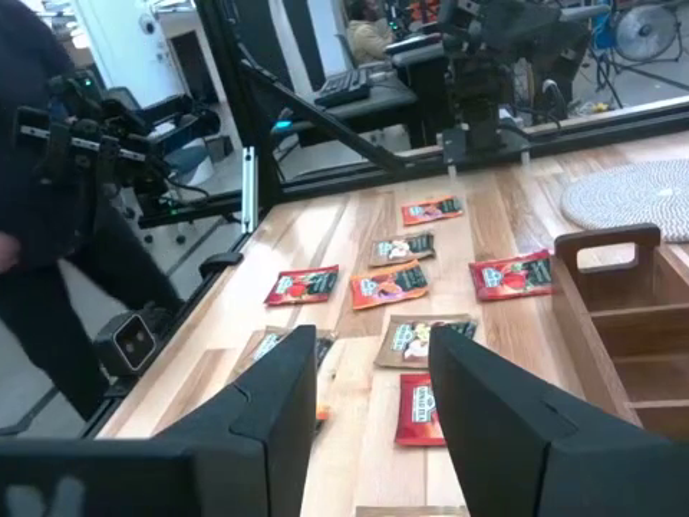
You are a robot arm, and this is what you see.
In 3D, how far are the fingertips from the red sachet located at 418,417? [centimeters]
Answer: 22.5 cm
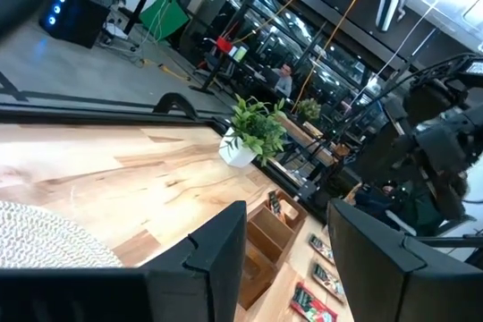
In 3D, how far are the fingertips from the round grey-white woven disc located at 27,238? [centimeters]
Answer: 23.9 cm
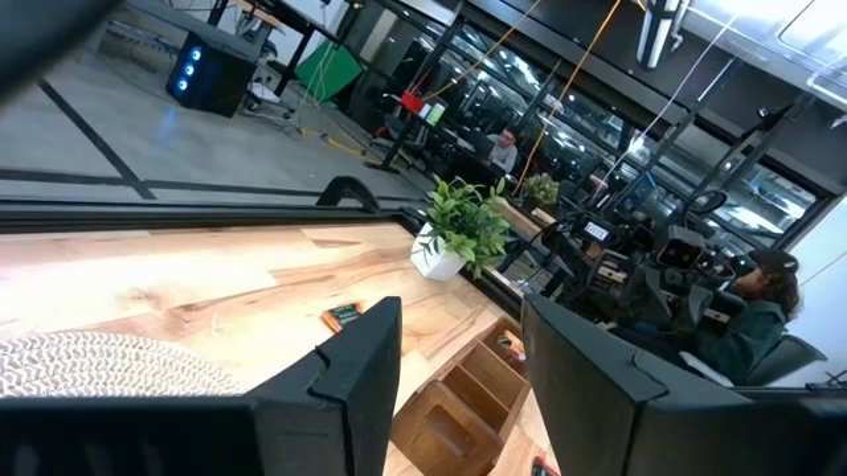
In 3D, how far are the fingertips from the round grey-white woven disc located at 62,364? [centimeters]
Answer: 24.5 cm
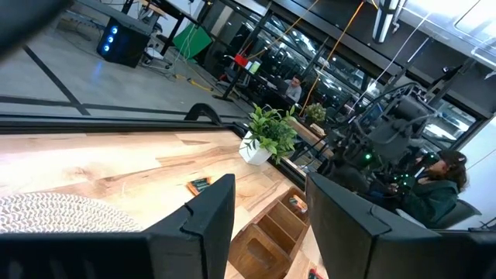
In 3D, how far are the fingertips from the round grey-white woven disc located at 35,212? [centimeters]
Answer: 24.5 cm
